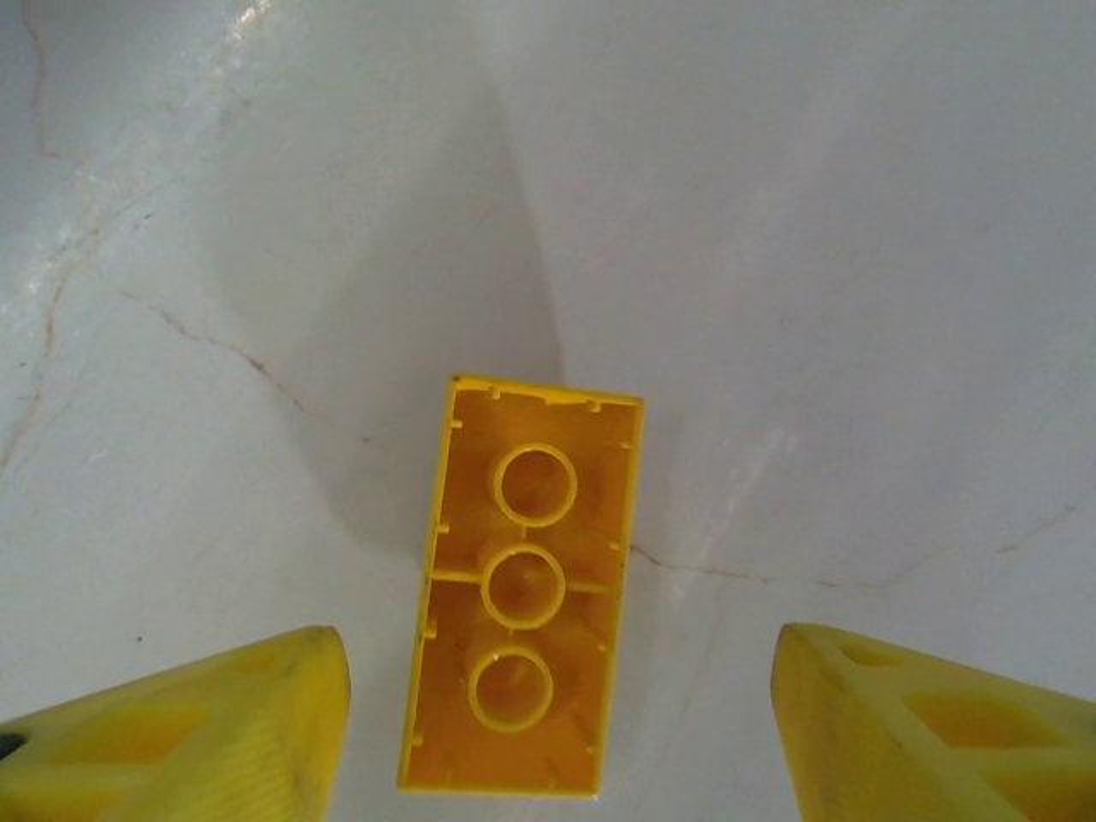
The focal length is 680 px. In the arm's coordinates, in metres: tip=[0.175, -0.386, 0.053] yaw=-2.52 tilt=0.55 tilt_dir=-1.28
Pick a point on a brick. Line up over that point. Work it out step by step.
Brick: at (523, 610)
Going straight down, the gripper lands at: (545, 637)
Gap right in the image ~ -0.003 m
Gap up in the image ~ 0.005 m
Image right, in the arm's axes = (cos(yaw), sin(yaw)) = (cos(-2.52), sin(-2.52)) = (-0.813, -0.582)
Image up, in the arm's axes = (-sin(yaw), cos(yaw)) = (0.582, -0.813)
Move = gap right * image right + gap up * image up = -0.003 * (-0.813, -0.582) + 0.005 * (0.582, -0.813) = (0.005, -0.002) m
Target = tip + move = (0.175, -0.386) + (0.005, -0.002) = (0.180, -0.388) m
Length of the move = sqrt(0.005**2 + (-0.002)**2) = 0.005 m
Lined up already (within 0.02 m)? 0.005 < 0.02, so yes
